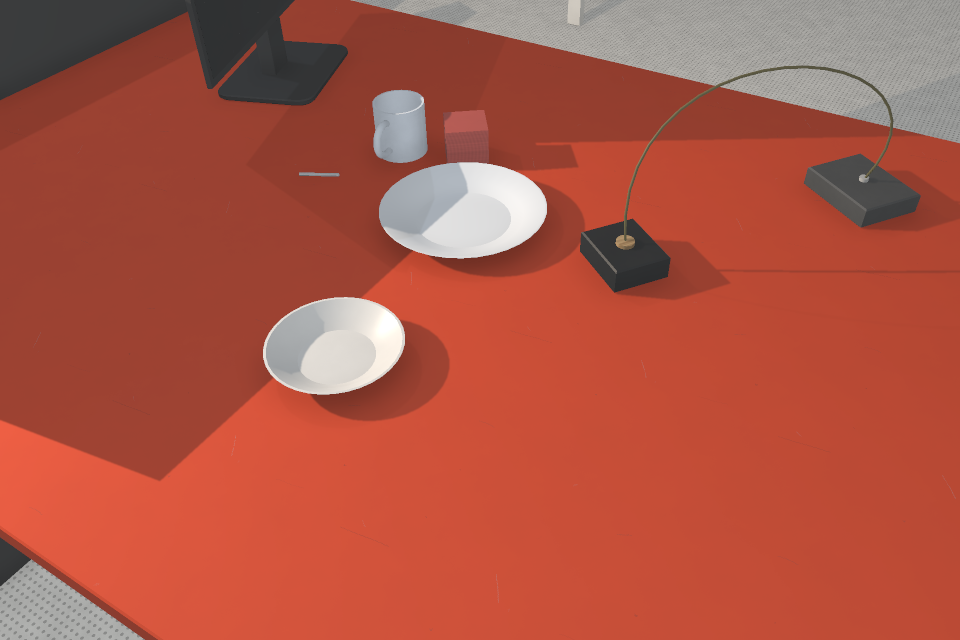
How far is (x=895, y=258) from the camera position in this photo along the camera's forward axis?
106.7 cm

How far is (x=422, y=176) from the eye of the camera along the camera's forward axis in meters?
1.197

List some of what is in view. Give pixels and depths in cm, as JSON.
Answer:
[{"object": "mug", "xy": [399, 129], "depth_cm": 122.6}, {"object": "block", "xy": [466, 137], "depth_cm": 121.2}]

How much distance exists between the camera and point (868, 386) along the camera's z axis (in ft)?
2.973

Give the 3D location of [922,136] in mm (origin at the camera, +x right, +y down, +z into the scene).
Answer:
(665, -276, 1285)

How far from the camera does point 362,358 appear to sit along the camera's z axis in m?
0.949

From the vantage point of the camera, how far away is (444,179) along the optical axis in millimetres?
1201

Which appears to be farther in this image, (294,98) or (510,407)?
(294,98)

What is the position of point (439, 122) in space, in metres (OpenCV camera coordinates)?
(-0.064, -0.312, 1.350)

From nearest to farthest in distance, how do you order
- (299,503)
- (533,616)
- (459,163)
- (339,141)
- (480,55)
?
1. (533,616)
2. (299,503)
3. (459,163)
4. (339,141)
5. (480,55)

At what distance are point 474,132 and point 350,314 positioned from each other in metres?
0.367

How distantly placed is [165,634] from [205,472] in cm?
17.0

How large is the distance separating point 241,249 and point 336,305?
201 millimetres

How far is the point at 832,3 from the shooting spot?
13.061 feet

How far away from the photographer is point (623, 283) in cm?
102.3

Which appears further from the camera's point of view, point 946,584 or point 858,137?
point 858,137

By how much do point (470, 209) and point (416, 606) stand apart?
0.587 m

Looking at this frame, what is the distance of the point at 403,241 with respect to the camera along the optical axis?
42.60 inches
